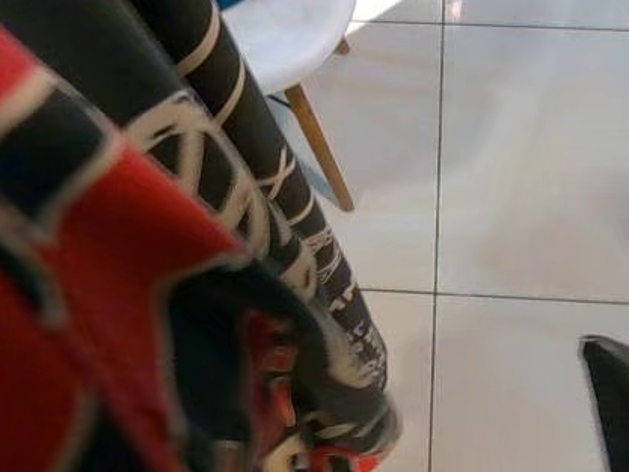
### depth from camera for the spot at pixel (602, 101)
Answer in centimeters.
91.5 centimeters

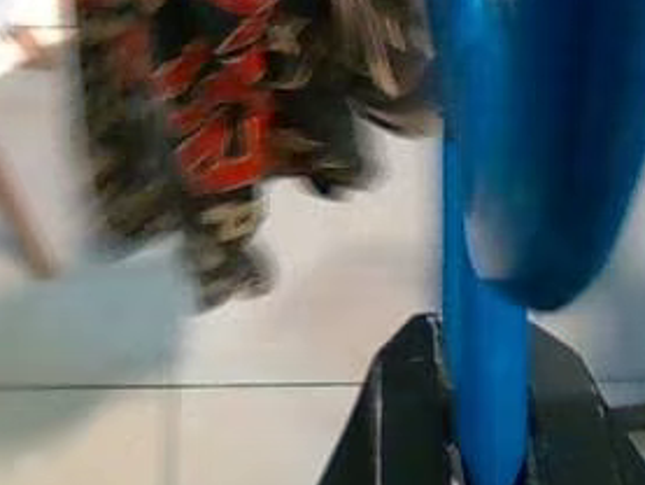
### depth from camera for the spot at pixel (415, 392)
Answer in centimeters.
7.7 centimeters

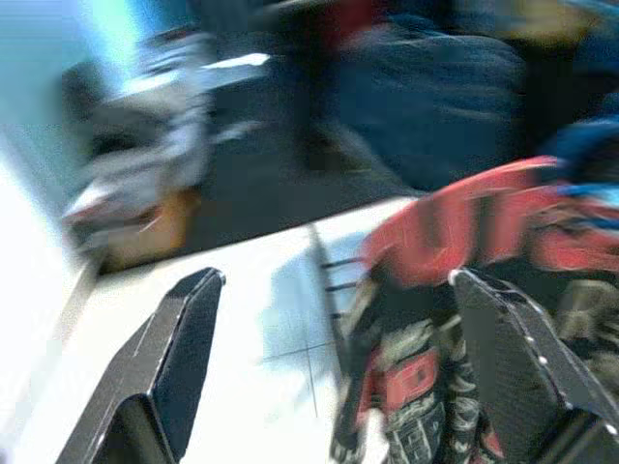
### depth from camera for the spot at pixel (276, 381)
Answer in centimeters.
98.5 centimeters

